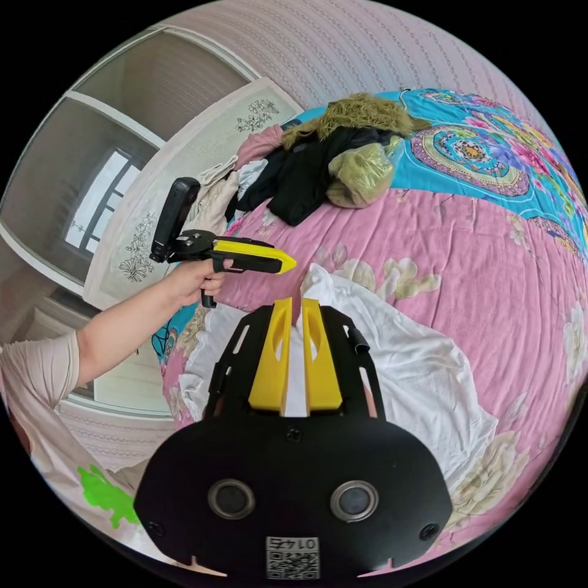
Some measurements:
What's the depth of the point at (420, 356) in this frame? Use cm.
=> Close to 17 cm.
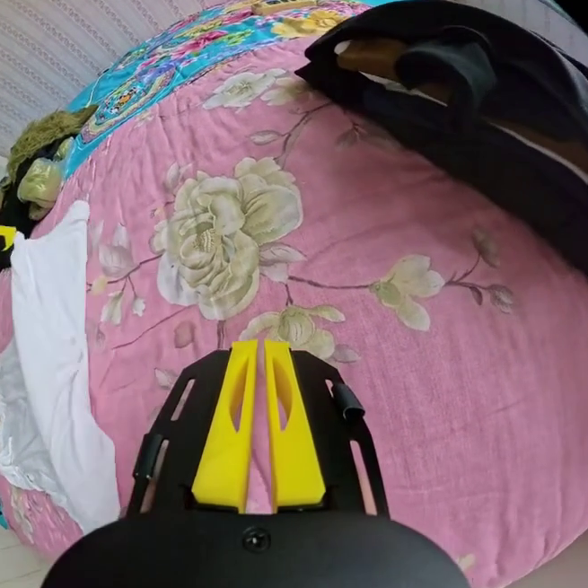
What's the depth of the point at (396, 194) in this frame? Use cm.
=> Close to 22 cm.
